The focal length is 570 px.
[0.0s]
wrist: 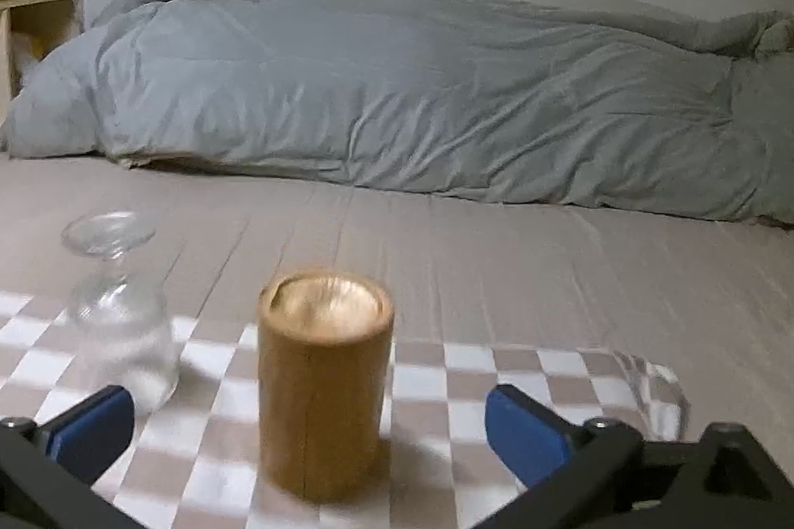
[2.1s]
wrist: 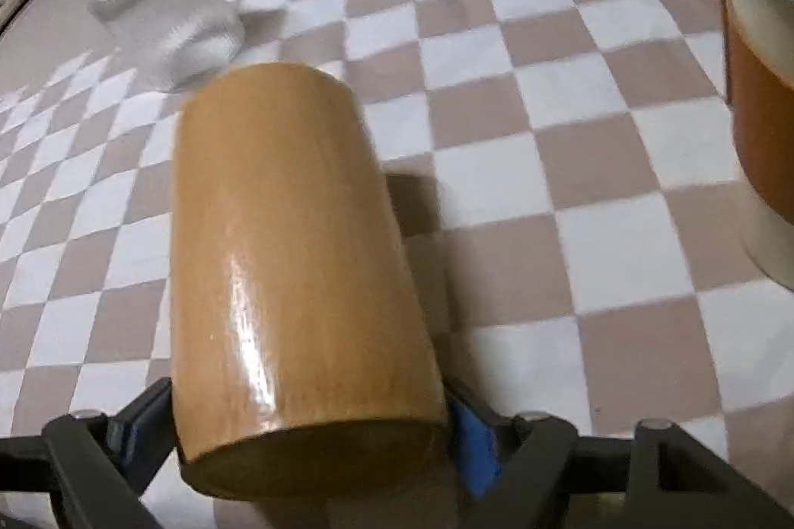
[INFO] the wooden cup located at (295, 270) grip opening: 5.7 centimeters
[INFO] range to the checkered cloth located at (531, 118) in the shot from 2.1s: 20.3 centimeters
